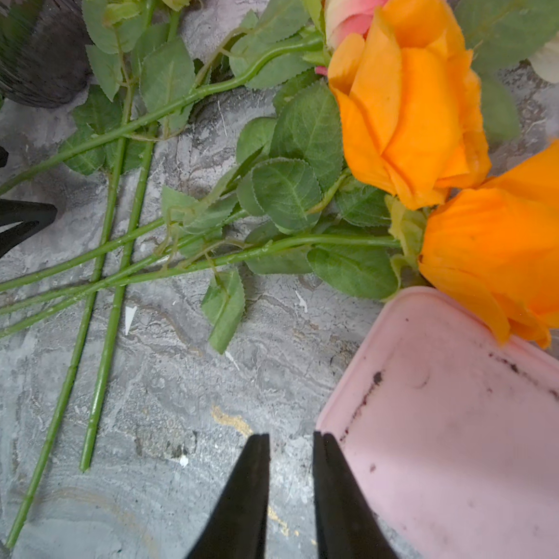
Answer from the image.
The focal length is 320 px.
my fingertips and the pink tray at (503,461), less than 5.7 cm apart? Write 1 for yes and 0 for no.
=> 0
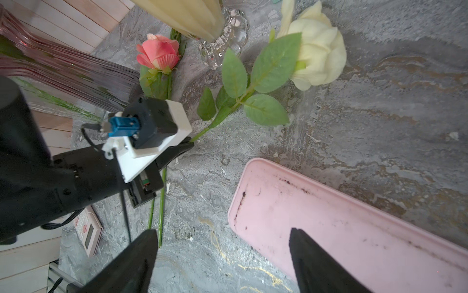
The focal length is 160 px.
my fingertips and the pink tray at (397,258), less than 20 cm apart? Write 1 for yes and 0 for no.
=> 1
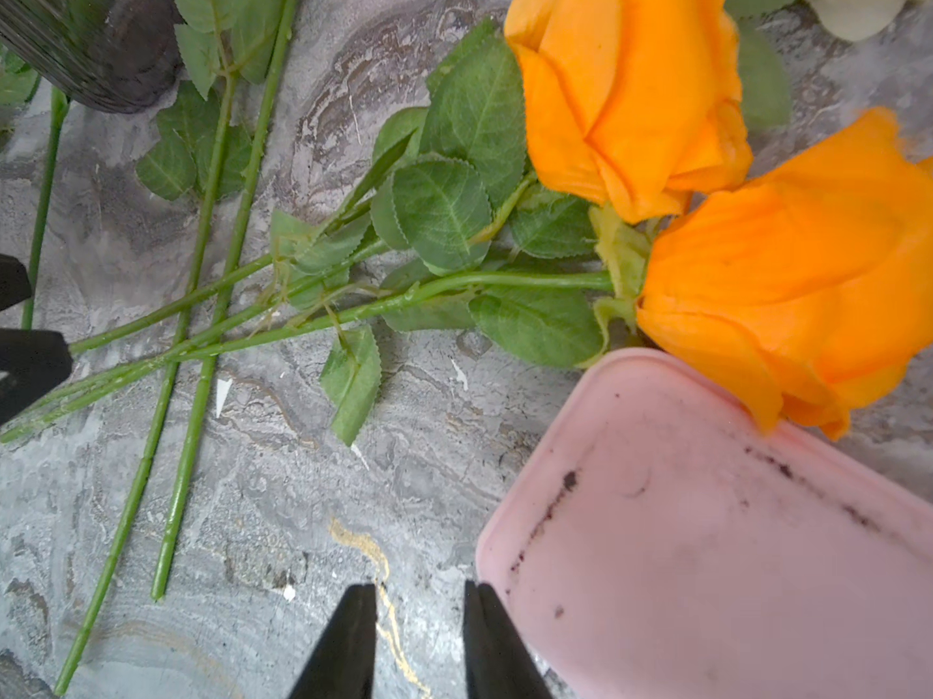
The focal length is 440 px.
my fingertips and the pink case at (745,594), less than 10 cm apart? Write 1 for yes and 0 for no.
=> 1
